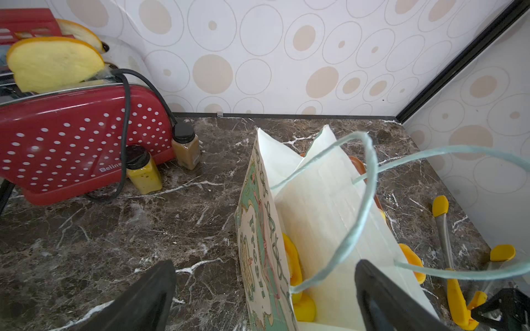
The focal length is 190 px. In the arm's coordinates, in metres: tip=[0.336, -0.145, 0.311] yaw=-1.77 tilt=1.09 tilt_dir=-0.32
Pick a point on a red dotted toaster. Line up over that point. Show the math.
Red dotted toaster: at (59, 129)
Spot straight below the gripper: (228, 293)
Offset right in the image: about -0.264 m
Offset up in the image: about 0.178 m
Image right, in the arm's axes = (cos(yaw), sin(yaw)) = (cos(-1.77), sin(-1.77)) = (-0.198, -0.980)
Image up, in the arm's axes = (-sin(yaw), cos(yaw)) = (0.980, -0.198)
Move = offset right * image right + offset up * image up = -0.264 * (-0.198, -0.980) + 0.178 * (0.980, -0.198) = (0.227, 0.223) m
Target = tip + move = (0.336, -0.145) + (0.227, 0.223) = (0.563, 0.078) m
Length of the move = sqrt(0.227^2 + 0.223^2) = 0.318 m
Lined up before moving (within 0.02 m)? 0.318 >= 0.02, so no
